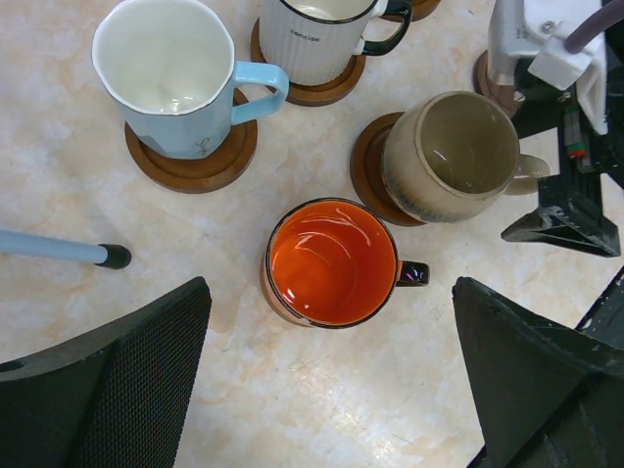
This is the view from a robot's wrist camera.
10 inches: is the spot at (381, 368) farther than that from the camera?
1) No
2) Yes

2

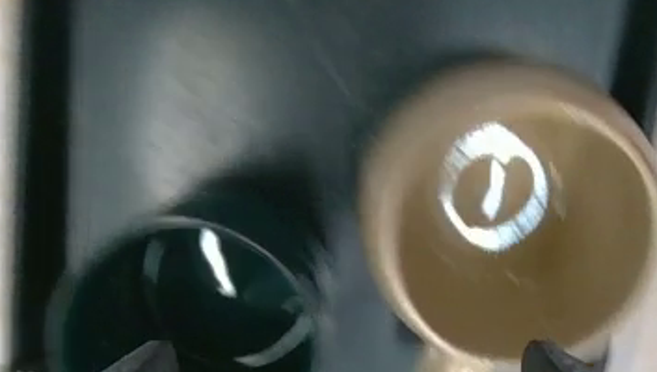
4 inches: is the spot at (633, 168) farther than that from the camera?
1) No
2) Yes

2

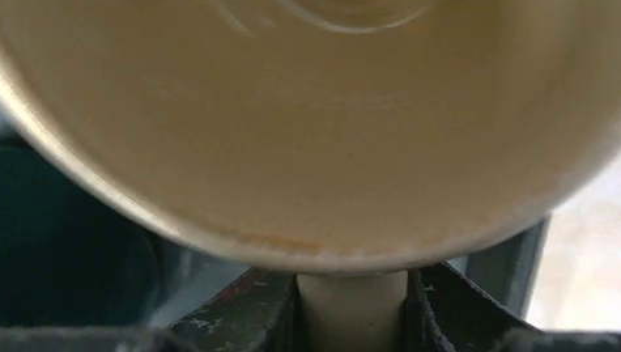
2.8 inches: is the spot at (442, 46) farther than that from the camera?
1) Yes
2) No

1

